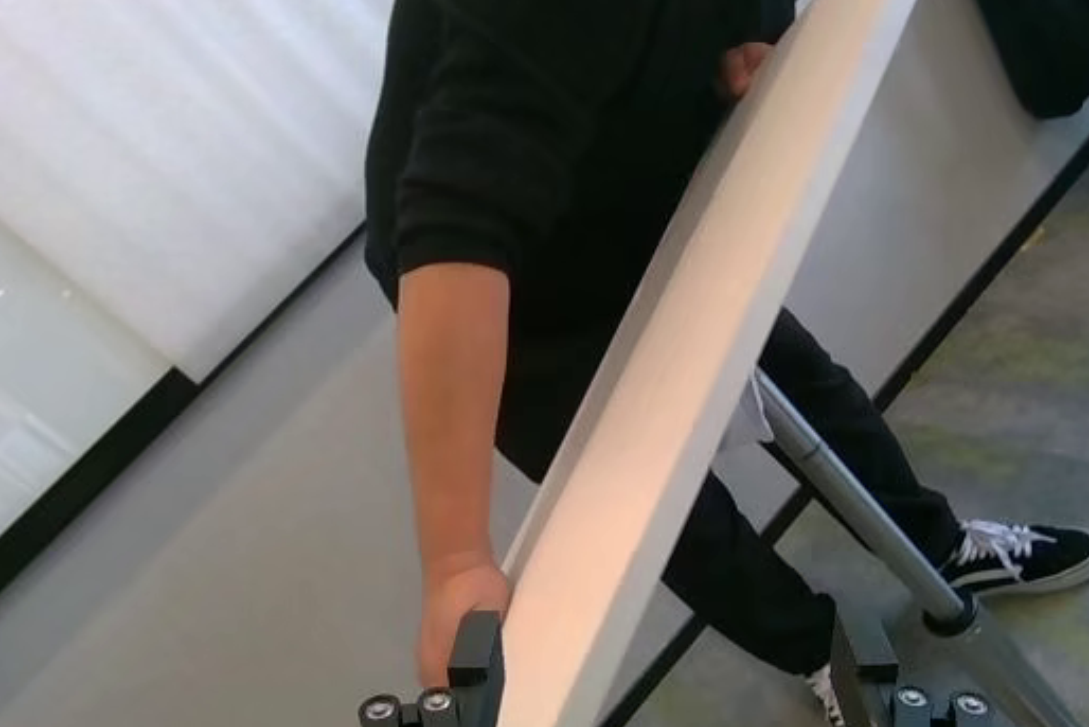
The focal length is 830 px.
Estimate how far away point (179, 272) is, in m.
1.236
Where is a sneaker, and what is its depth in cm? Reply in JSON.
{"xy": [998, 558], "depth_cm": 119.4}
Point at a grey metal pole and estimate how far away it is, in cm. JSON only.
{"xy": [979, 647], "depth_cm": 65.0}
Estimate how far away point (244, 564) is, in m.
1.357
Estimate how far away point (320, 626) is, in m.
1.418
